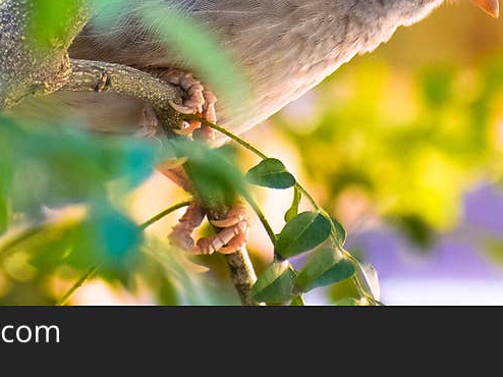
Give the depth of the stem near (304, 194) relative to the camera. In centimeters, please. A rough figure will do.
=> 41 centimetres.
